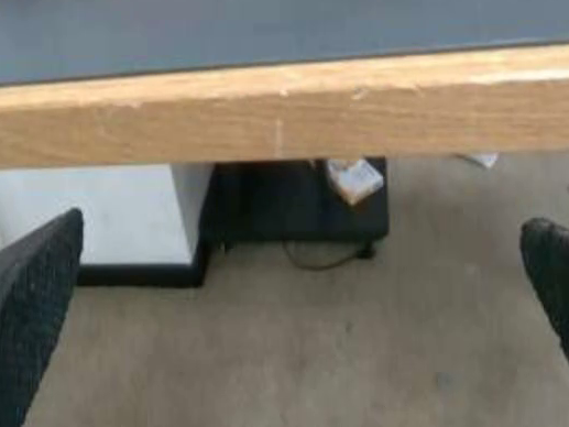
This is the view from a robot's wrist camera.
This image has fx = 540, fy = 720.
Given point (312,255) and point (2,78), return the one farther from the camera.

Point (312,255).

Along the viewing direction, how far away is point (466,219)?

4.0 ft.

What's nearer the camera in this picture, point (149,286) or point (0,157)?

Point (0,157).

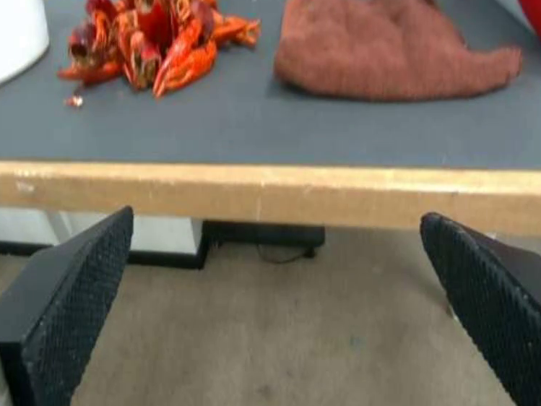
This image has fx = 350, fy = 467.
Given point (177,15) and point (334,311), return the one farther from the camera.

Point (334,311).

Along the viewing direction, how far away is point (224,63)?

1.0 ft.

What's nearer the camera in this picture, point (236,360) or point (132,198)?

Point (132,198).

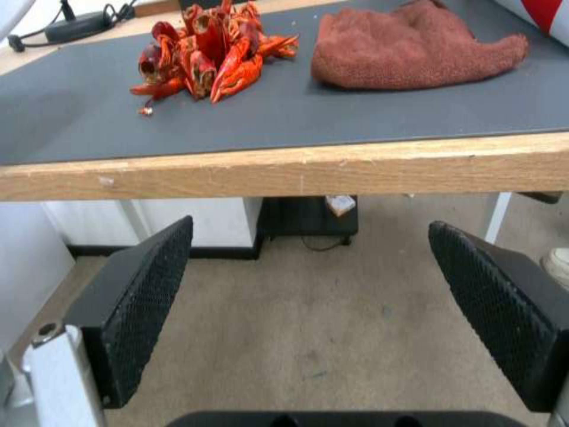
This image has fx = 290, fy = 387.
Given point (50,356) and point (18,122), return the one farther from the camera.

Point (18,122).

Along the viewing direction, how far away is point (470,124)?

0.6 ft.

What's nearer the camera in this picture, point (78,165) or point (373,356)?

Point (78,165).

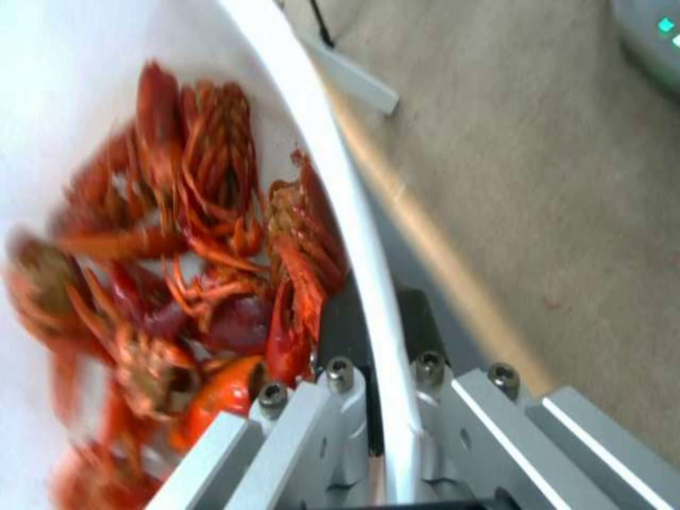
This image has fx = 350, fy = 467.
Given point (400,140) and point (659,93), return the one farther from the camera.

Point (400,140).

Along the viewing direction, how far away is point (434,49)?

3.4 ft.

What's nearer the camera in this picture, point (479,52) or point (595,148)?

Point (595,148).

